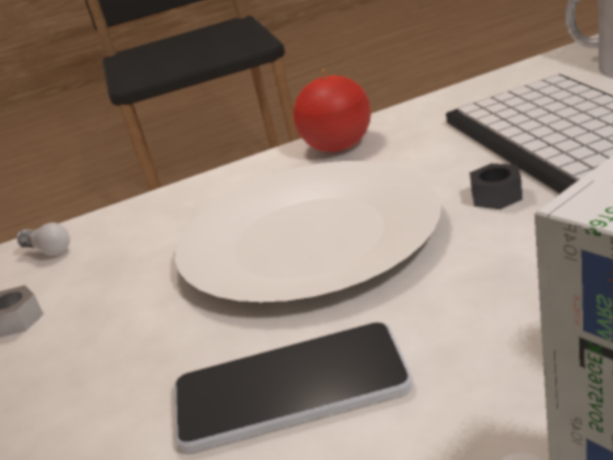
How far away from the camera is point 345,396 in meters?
0.460

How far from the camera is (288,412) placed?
458 millimetres

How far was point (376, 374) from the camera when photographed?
18.57 inches

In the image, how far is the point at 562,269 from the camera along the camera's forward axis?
0.256 metres

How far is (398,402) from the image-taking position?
458 millimetres

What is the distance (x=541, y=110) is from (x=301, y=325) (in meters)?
0.337

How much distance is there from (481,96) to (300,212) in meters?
0.273

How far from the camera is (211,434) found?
45.5 cm

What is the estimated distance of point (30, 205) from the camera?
259.9cm

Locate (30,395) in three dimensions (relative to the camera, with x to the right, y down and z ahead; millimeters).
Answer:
(-192, 115, 540)

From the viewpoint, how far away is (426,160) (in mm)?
731

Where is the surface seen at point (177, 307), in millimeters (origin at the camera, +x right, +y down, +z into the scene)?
(-99, 59, 600)

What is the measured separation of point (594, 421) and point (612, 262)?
0.231ft
